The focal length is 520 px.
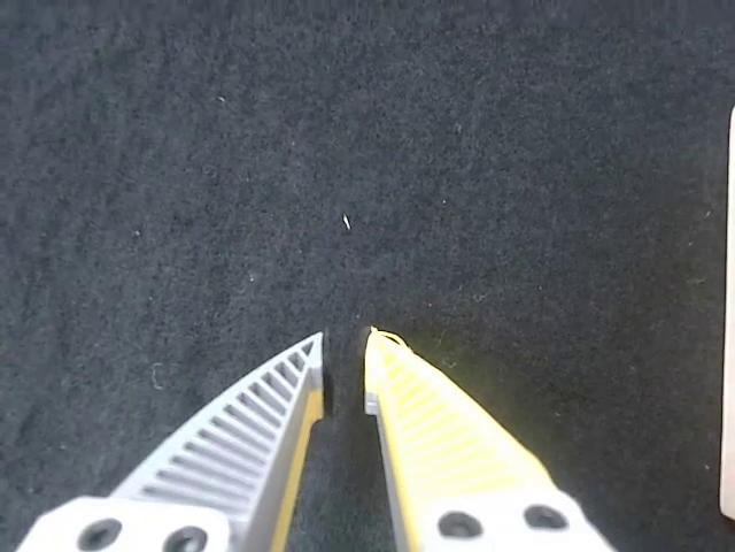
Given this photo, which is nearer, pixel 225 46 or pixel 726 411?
pixel 726 411

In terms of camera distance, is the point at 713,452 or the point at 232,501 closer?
the point at 232,501

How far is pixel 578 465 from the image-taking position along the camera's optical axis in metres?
0.149

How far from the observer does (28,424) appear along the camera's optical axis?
0.496ft

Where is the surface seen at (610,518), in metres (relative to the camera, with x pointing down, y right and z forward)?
(0.070, 0.072, 0.147)

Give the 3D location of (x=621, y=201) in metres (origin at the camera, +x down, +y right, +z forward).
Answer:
(-0.021, 0.081, 0.160)

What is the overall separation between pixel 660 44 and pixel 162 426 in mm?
193

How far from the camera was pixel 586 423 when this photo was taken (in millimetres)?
151

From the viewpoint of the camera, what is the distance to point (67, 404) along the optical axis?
0.152 metres

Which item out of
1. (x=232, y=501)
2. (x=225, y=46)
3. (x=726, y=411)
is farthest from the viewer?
(x=225, y=46)

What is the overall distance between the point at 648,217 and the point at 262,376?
124 millimetres

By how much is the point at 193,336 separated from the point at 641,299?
0.133m

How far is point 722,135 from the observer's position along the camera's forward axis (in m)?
0.163

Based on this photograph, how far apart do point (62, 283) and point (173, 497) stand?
0.103 meters

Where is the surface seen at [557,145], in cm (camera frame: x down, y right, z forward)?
(-3.8, 6.3, 16.3)

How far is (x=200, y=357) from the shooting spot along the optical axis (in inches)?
6.04

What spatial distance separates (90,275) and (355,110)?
95mm

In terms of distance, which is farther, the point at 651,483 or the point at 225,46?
the point at 225,46

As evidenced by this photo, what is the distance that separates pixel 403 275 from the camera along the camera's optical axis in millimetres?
157

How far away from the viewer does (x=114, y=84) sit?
6.55 inches

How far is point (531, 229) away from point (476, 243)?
1.7cm

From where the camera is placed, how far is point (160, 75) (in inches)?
6.57

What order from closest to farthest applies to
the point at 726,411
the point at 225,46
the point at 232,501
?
1. the point at 232,501
2. the point at 726,411
3. the point at 225,46
